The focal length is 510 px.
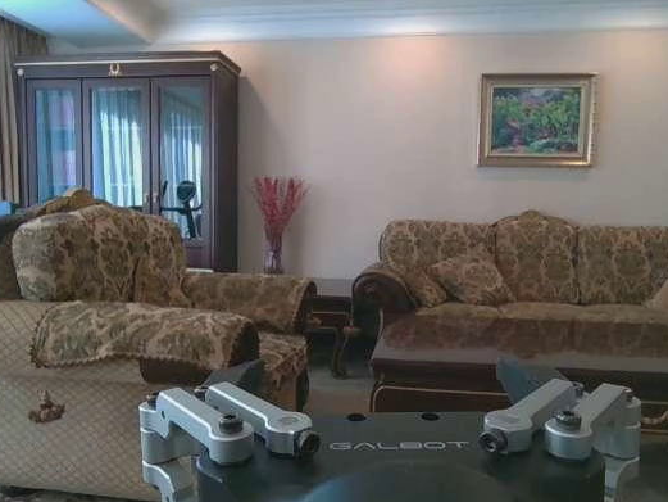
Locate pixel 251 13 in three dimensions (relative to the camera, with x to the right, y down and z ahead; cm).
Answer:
(-57.6, -166.9, 357.2)

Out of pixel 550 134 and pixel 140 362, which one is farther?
pixel 550 134

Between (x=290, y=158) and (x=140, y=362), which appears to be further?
(x=290, y=158)

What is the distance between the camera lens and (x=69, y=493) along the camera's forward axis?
164.7 cm

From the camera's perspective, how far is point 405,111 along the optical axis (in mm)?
3452

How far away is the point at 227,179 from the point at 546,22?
2374 mm

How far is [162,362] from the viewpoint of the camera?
135.0cm

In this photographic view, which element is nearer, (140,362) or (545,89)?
(140,362)

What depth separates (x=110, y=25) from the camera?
3400 millimetres

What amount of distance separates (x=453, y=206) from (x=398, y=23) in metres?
1.298

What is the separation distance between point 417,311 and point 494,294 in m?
0.517

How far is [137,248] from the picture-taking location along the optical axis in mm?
1996

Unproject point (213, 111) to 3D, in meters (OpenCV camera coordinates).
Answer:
(-0.774, -0.898, 3.282)

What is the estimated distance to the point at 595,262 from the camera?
3.001 metres

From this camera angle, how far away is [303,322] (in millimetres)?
2236

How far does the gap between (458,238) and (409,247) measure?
311 mm

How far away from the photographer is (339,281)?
3323 mm

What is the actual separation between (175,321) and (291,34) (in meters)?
2.763

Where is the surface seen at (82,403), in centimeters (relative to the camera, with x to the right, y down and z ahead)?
(-74.6, 45.4, 152.0)

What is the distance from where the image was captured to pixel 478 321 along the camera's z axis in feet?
7.043

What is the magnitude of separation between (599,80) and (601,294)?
1.413 meters
